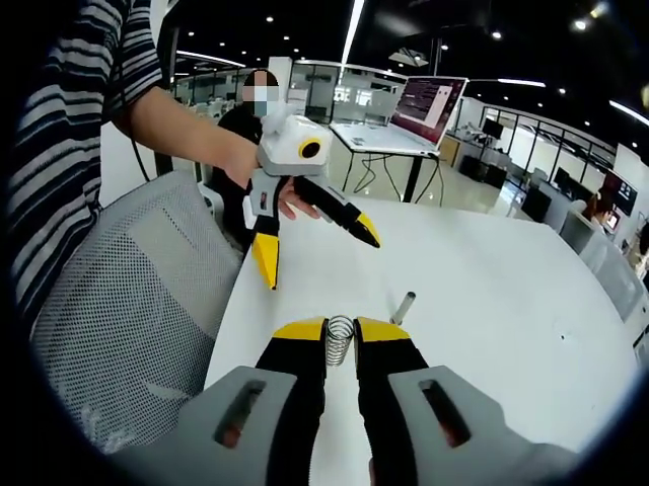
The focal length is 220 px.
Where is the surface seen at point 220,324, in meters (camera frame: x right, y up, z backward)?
(-0.155, -0.125, -0.245)

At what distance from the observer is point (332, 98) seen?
4.555 metres

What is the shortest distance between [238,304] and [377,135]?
613mm

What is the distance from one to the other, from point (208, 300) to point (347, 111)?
17.756ft

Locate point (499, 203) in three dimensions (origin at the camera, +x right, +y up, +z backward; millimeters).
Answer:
(2997, 551, -3025)

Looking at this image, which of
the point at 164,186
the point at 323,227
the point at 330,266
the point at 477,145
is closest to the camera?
the point at 164,186

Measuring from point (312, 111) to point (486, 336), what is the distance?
218.89 inches

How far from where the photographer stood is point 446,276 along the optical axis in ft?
1.183

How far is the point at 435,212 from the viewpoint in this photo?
589 millimetres

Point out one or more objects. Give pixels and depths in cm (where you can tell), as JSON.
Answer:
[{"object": "spring", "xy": [340, 339]}, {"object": "pin", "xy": [404, 308], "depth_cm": 23.8}]

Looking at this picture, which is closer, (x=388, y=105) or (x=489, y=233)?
(x=489, y=233)

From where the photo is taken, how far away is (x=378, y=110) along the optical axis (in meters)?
4.571

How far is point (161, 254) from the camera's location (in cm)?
18.3

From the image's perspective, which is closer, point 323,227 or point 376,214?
point 323,227

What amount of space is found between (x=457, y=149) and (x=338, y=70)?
3.449 meters

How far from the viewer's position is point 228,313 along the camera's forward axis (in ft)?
0.790

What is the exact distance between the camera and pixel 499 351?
0.215 m

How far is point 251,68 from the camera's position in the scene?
13.194ft
